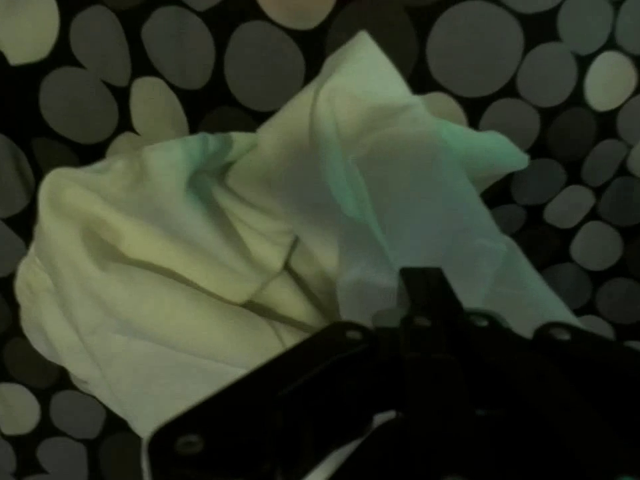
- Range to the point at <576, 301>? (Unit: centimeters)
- 28.6 centimeters
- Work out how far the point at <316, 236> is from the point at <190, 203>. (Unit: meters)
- 0.056 meters
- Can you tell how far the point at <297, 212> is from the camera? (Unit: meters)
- 0.211 meters
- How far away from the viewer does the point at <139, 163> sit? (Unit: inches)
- 8.1 inches
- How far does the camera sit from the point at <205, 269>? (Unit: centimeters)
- 22.9 centimeters
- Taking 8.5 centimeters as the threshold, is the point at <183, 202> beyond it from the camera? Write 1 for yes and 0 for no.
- 1
